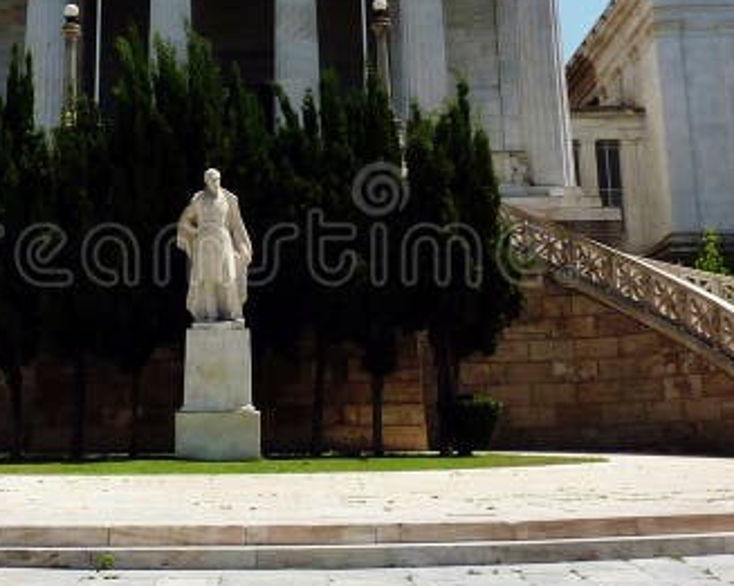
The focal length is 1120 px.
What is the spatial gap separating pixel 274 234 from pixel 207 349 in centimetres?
304

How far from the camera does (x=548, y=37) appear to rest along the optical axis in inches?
1313

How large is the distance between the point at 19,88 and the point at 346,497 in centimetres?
1265

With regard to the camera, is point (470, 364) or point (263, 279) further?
point (470, 364)

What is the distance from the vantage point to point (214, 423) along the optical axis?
57.0 feet

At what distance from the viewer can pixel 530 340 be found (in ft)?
76.3

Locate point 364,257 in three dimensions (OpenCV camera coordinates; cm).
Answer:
(-6, -65, 1990)

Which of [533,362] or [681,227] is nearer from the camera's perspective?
[533,362]

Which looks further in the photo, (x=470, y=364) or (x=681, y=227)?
(x=681, y=227)

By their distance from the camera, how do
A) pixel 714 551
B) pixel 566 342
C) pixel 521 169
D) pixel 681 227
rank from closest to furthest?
pixel 714 551 < pixel 566 342 < pixel 521 169 < pixel 681 227

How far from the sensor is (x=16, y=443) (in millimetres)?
19689

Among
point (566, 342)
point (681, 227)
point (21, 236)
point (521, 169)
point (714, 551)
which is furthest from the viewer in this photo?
point (681, 227)

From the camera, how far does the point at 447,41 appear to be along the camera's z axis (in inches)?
1438

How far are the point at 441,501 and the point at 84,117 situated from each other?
12448 mm

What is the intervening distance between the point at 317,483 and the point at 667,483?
399 cm

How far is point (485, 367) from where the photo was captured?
23486 mm

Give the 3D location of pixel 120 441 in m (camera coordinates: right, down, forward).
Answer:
(-4.88, 2.92, 21.94)

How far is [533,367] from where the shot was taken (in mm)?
23258

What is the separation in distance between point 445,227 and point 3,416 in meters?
9.51

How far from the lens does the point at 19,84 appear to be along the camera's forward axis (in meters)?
20.7

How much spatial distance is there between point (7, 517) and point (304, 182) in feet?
37.8

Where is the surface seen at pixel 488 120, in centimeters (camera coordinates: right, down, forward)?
(377, -548, 3573)

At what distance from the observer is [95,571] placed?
8167 mm
